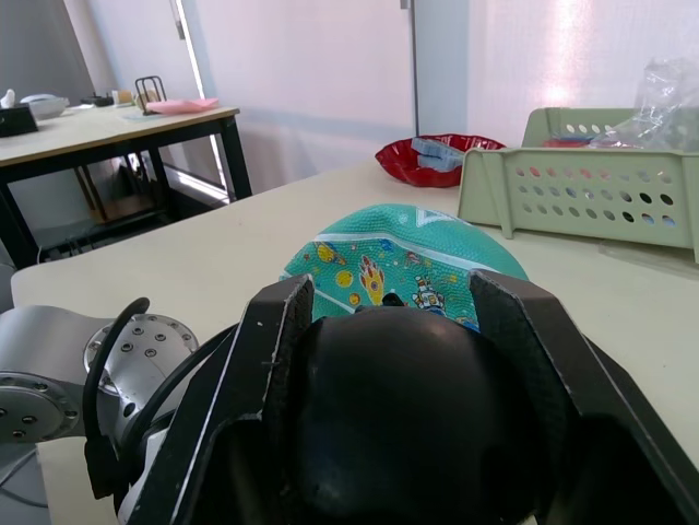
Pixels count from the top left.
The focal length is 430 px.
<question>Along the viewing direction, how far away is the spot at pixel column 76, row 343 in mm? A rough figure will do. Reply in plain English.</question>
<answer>Relative to the camera, the spot at pixel column 76, row 343 sits at a depth of 238 millimetres.</answer>
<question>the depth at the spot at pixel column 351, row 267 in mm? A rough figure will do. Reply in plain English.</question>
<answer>The spot at pixel column 351, row 267 sits 290 millimetres from the camera.</answer>
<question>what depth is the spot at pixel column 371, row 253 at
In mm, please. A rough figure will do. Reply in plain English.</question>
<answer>In camera coordinates, the spot at pixel column 371, row 253 has a depth of 282 millimetres.</answer>
